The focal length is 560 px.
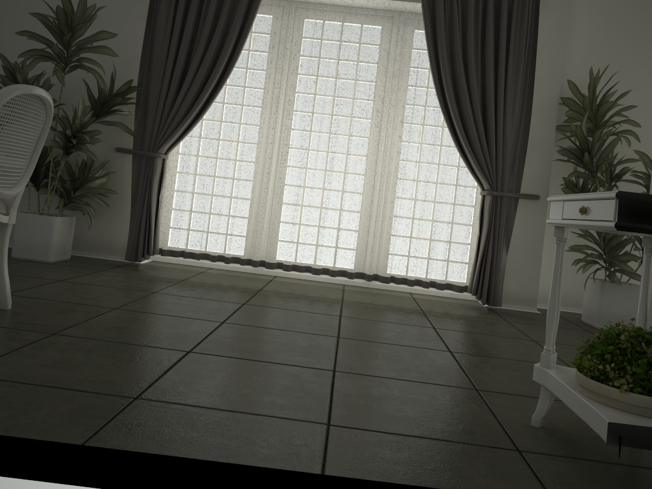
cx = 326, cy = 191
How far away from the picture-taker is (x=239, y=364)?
2266mm

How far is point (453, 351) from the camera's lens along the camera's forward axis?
2.92 meters

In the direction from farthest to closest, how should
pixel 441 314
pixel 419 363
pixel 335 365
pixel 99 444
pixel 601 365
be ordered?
pixel 441 314 → pixel 419 363 → pixel 335 365 → pixel 601 365 → pixel 99 444

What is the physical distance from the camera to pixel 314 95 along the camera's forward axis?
475 cm

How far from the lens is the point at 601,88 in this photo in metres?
5.02

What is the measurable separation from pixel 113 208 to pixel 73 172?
461 mm

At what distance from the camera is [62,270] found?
403 centimetres

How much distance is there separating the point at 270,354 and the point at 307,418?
711mm

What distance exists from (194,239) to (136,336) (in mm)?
2320

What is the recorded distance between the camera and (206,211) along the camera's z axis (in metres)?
4.78

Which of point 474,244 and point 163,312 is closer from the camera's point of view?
point 163,312

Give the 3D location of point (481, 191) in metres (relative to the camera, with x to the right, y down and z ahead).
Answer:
(1.24, 0.00, 4.49)

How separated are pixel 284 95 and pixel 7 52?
98.8 inches

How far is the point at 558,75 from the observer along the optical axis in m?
4.75

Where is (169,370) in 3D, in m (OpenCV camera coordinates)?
(-0.58, 0.67, 2.08)

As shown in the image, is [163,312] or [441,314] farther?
[441,314]

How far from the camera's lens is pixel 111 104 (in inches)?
177

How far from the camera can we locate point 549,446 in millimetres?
1783

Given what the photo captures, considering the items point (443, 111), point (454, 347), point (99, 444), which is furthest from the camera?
point (443, 111)

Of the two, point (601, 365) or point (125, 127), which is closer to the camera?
point (601, 365)

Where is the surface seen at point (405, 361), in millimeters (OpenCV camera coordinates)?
(367, 791, 2606)

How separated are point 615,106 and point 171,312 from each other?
3.92m

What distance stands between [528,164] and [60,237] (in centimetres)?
385
